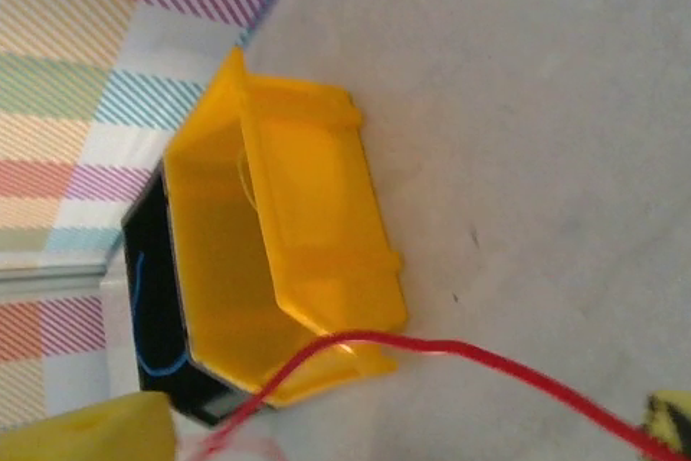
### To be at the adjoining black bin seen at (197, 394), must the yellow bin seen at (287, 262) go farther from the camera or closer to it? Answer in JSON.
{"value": "farther"}

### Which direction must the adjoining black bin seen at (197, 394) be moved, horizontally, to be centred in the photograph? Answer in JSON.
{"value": "right"}

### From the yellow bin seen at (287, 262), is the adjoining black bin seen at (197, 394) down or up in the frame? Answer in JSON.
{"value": "down"}

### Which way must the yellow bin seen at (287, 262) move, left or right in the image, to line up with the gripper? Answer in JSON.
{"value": "right"}

